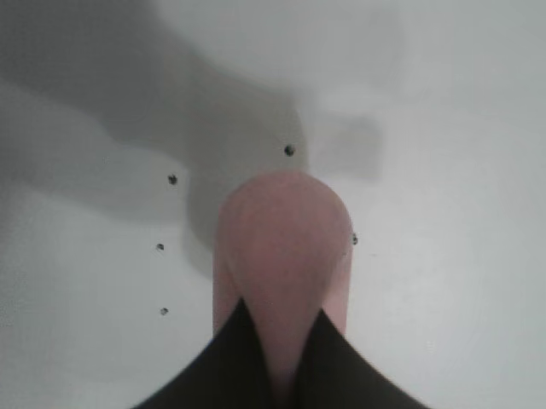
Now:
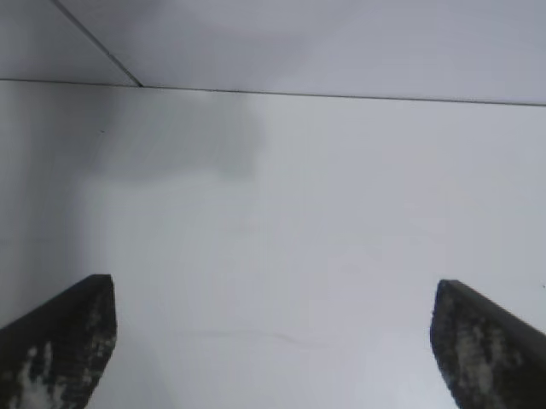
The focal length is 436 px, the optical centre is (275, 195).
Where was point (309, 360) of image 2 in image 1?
[313, 37]
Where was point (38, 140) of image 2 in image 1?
out of view
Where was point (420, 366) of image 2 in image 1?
[492, 50]
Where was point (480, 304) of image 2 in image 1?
on the gripper
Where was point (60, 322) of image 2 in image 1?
on the gripper
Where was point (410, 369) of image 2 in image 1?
[476, 54]
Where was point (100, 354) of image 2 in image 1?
on the gripper
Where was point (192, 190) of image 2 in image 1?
out of view
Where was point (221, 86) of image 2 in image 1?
out of view
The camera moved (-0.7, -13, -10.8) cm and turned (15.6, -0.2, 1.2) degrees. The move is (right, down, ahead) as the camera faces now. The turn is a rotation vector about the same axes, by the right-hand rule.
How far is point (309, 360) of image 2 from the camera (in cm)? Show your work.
Match in image 1: (313, 37)
Lens distortion: small
Corrected for the turn = (313, 37) rotated by (-15.6, 0.2, -1.2) degrees = (310, 161)
Shift in y = 161 - 360 = -199 px
Pixels from centre = 161 - 195 = -34 px
Depth = (focal length * move down - pixels from centre * move ahead) / shift = (436 * (-13) - (-34) * (-10.8)) / (-199) = (-5668 - 367.2) / (-199) = -6035.2 / (-199) = 30.3 cm
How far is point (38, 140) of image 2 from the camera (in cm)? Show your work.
Match in image 1: out of view, so can't triangulate
Depth ≈ 32.9 cm
